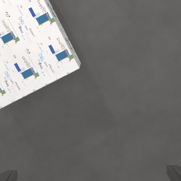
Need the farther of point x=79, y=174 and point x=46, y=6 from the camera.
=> point x=79, y=174
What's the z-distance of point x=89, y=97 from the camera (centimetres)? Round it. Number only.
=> 48
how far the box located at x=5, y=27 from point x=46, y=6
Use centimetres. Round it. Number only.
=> 6
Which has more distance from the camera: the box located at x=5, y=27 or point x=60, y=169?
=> point x=60, y=169
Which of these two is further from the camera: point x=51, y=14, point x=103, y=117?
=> point x=103, y=117
